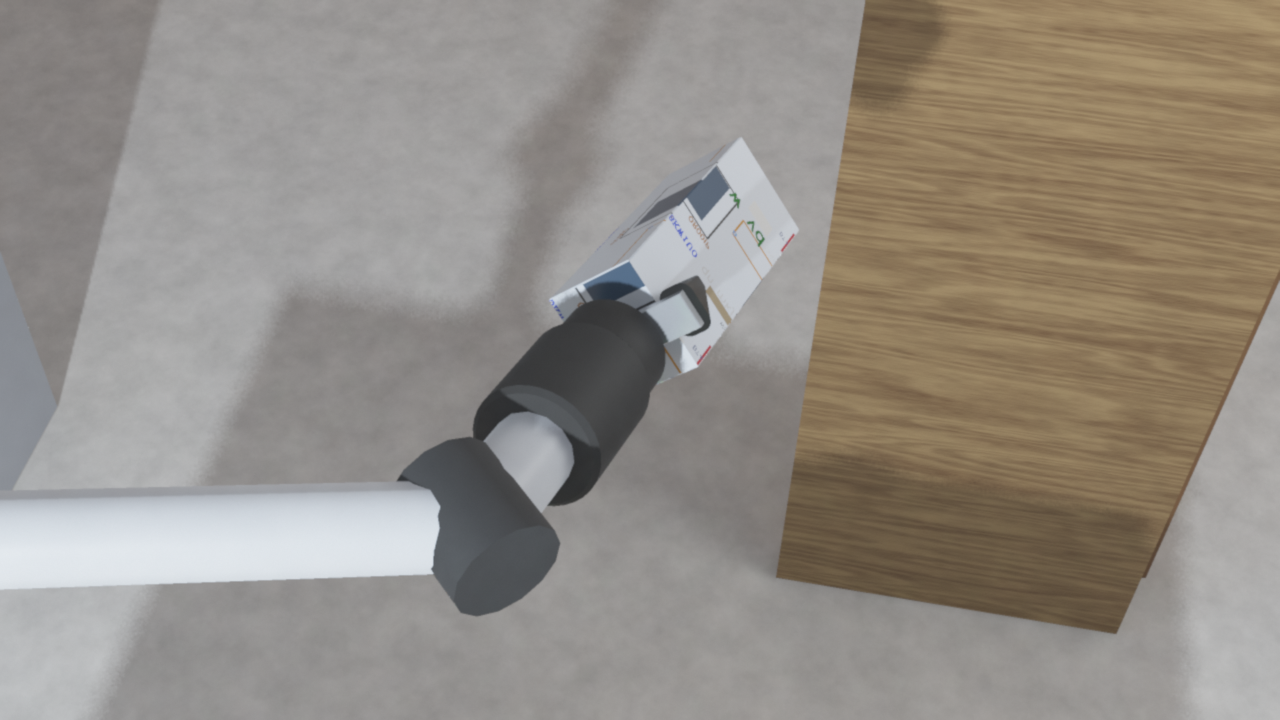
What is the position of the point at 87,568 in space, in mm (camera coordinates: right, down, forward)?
(-238, 90, 713)

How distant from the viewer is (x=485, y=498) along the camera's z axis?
2.444ft

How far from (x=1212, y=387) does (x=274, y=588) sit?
1.261 m

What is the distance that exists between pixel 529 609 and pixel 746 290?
1359mm

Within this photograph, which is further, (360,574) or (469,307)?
(469,307)

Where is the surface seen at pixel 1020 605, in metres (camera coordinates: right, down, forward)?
(0.521, 0.336, 2.267)

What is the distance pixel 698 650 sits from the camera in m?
2.246

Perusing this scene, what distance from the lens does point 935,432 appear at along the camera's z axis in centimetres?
203.4

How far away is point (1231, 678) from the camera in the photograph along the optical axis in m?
2.238

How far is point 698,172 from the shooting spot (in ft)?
3.379

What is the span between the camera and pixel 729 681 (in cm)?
221.5

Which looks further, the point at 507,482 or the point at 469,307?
the point at 469,307

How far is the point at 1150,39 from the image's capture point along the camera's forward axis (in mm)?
1565

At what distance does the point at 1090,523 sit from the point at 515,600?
1.482 metres

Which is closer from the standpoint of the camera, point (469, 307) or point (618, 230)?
point (618, 230)

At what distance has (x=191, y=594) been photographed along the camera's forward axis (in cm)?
228.4

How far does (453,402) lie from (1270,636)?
1221 millimetres
